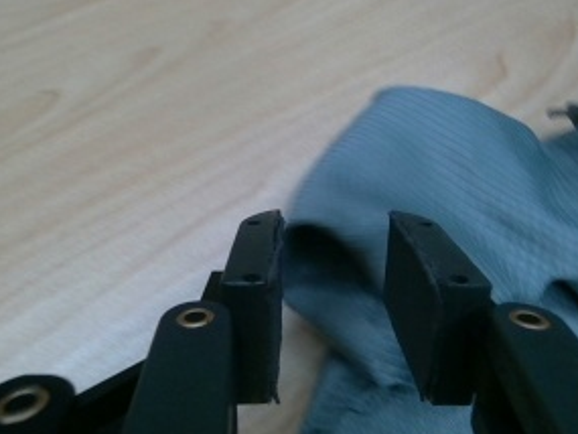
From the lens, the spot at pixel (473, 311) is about 7 centimetres away.
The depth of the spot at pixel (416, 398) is 11 centimetres.
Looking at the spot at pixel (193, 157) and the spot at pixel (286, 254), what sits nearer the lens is the spot at pixel (286, 254).
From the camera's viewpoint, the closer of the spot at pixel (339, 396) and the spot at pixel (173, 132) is the spot at pixel (339, 396).
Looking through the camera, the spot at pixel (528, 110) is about 19 centimetres away.
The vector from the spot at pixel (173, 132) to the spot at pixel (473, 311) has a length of 14 centimetres.
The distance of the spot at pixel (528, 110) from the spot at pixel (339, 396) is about 15 centimetres.
